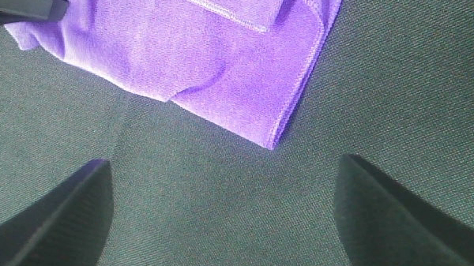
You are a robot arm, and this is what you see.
How far does the hand have to reach forward to get level with the towel seen at <186, 14>?
0.213 meters
Should the gripper go up or down in the onboard camera view so it's aimed squarely at the towel seen at <186, 14>?
up
Checking alignment with the towel seen at <186, 14>: does the arm go left or right?
left
